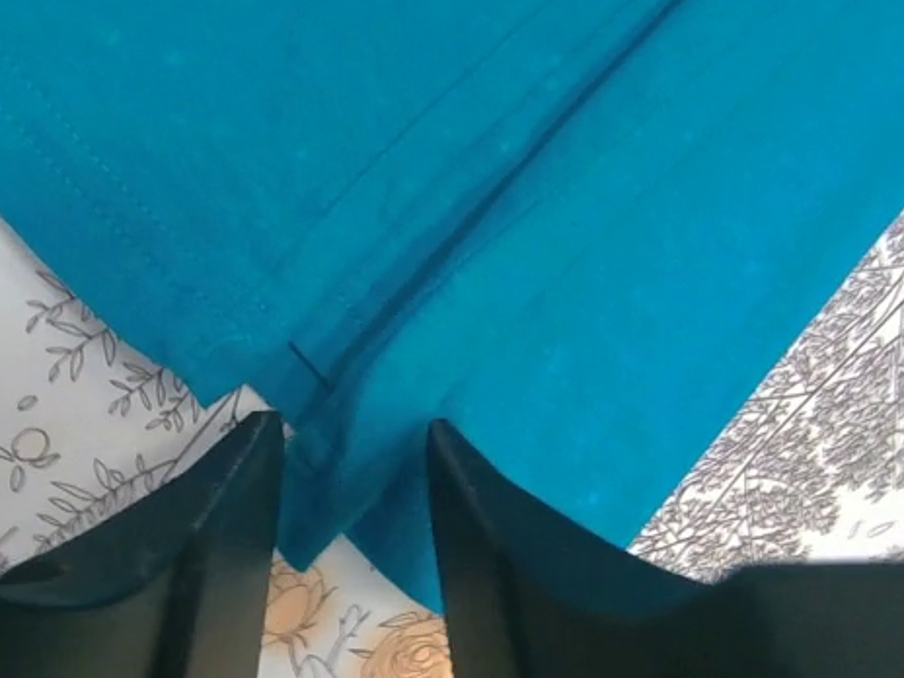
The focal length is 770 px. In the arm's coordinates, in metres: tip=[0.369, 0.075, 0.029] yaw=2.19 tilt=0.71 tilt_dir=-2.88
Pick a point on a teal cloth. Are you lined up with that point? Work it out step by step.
Teal cloth: at (515, 152)
Going straight down, the gripper lands at: (347, 432)
Gap right in the image ≈ 0.037 m
Gap up in the image ≈ 0.054 m
Image right, in the arm's axes = (cos(yaw), sin(yaw)) = (cos(2.19), sin(2.19)) = (-0.580, 0.814)
Image up, in the arm's axes = (-sin(yaw), cos(yaw)) = (-0.814, -0.580)
Move = gap right * image right + gap up * image up = 0.037 * (-0.580, 0.814) + 0.054 * (-0.814, -0.580) = (-0.065, -0.001) m
New position = tip + move = (0.369, 0.075) + (-0.065, -0.001) = (0.304, 0.074) m
Distance to move = sqrt((-0.065)^2 + (-0.001)^2) = 0.065 m
Lined up (within 0.02 m)? 0.065 >= 0.02, so no
